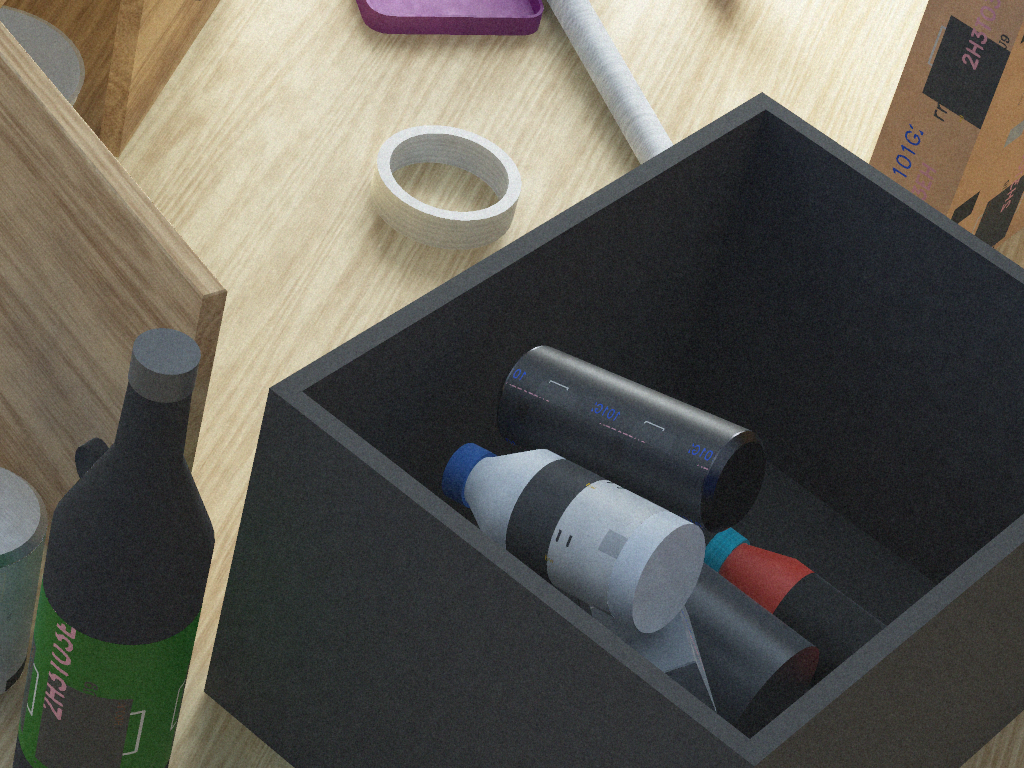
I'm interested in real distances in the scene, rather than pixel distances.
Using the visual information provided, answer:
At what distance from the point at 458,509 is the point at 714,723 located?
0.369 m

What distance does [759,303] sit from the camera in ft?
5.990

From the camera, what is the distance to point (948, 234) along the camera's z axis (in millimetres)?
1712

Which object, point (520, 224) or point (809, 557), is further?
point (520, 224)

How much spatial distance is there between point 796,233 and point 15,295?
441 millimetres

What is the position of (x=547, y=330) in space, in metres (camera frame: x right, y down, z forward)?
(0.019, -0.029, 1.703)

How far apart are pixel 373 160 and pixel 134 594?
0.618 metres

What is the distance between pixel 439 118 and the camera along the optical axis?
6.745 feet

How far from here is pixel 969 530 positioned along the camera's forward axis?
179.4cm

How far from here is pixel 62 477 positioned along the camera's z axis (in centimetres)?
166.6

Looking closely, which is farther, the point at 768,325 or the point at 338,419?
the point at 768,325

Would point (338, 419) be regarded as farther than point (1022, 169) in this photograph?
No

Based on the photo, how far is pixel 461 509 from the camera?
175.5 cm

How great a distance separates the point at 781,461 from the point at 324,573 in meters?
0.411

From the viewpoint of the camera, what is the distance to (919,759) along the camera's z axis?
1643 millimetres

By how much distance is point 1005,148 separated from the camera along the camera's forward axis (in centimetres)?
196.6

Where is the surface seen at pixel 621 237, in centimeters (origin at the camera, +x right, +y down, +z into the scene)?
(5.9, -7.9, 170.7)
